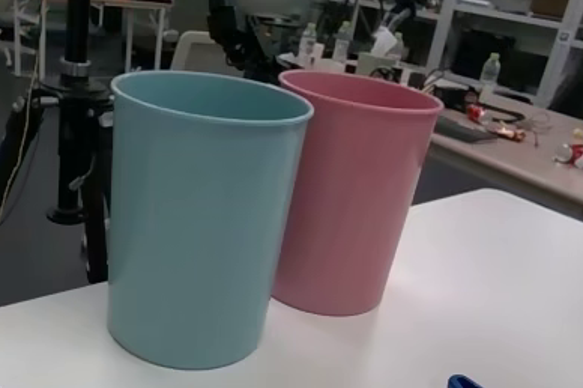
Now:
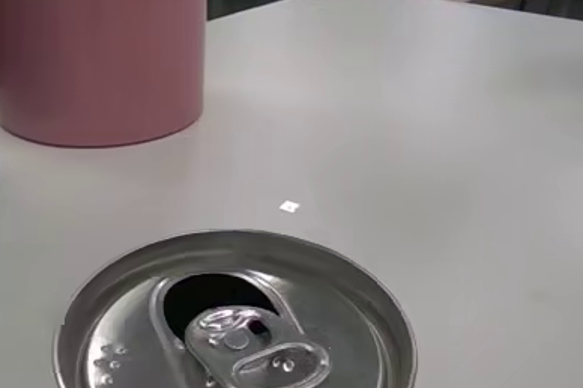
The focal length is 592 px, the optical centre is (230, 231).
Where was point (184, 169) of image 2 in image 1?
[372, 341]
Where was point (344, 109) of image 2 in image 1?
[479, 316]
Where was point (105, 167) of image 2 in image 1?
[325, 329]
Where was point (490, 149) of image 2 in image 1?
[577, 372]
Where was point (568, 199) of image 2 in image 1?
out of view
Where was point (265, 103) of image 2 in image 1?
[424, 299]
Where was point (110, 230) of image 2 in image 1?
[331, 374]
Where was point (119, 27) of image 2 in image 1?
[352, 253]
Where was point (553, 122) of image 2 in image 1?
out of view
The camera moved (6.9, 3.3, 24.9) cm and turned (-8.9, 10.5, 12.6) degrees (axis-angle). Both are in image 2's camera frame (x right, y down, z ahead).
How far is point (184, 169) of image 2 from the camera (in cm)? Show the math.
Same point in image 1: (372, 341)
Lens distortion: small
Corrected for the turn = (372, 341) rotated by (8.9, -10.5, -12.6) degrees = (270, 226)
Shift in x = 270 - 184 = 86 px
Pixels from centre = 270 - 230 = 40 px
Depth = (focal length * move right - pixels from centre * move ahead) / shift = (592 * 6.9 - 40 * 24.9) / 86 = (4084.8 - 996) / 86 = 3088.8 / 86 = 35.9 cm
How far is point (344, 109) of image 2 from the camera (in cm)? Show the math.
Same point in image 1: (479, 316)
Lens distortion: small
Corrected for the turn = (479, 316) rotated by (8.9, -10.5, -12.6) degrees = (361, 180)
Shift in y = 180 - 109 = 71 px
Pixels from centre = 180 - 231 = -51 px
Depth = (focal length * move down - pixels from centre * move ahead) / shift = (592 * 3.3 - (-51) * 24.9) / 71 = (1953.6 - (-1269.9)) / 71 = 3223.5 / 71 = 45.4 cm
